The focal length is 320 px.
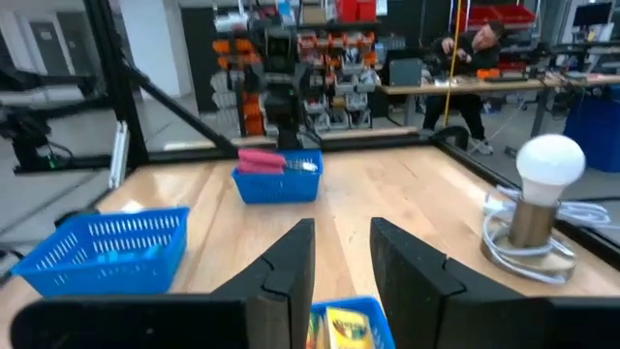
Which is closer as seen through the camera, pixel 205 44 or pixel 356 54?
pixel 356 54

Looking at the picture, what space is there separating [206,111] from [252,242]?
3.698 metres

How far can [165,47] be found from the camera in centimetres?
439.0

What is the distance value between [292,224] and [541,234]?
1.034 ft

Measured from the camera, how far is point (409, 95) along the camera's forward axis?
2.540 m

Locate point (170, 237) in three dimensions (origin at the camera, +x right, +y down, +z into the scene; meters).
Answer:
(-0.190, 0.083, 0.420)

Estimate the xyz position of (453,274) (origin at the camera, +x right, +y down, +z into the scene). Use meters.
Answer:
(0.030, 0.021, 0.066)

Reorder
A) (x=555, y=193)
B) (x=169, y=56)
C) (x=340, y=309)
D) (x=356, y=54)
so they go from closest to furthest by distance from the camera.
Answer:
(x=340, y=309) → (x=555, y=193) → (x=356, y=54) → (x=169, y=56)

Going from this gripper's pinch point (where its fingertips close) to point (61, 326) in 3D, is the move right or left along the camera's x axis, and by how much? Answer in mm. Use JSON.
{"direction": "left", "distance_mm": 40}

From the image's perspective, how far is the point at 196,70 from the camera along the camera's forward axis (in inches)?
144.27

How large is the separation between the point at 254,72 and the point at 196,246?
30.8 cm

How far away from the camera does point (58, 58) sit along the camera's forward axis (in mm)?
4083

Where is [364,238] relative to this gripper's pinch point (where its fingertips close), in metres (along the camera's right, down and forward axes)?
(0.062, 0.068, 0.323)

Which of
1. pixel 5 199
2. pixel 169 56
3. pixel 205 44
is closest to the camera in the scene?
pixel 5 199

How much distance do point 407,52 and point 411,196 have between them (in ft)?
6.618

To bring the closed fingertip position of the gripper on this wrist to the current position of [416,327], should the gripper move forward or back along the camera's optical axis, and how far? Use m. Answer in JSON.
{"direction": "back", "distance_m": 0.039}

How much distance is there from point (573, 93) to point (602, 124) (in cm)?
35.4

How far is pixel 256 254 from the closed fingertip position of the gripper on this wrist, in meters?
0.325

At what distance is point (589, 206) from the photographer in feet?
1.233

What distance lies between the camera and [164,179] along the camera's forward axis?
667 mm

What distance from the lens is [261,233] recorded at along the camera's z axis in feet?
1.513

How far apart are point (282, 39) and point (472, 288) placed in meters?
0.581

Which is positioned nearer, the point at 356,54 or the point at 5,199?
the point at 356,54

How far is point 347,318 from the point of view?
0.803 feet

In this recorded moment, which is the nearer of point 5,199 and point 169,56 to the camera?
point 5,199

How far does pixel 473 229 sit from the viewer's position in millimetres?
440

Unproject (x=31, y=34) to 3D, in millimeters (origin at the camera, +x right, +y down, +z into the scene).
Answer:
(-3573, -1805, 3975)
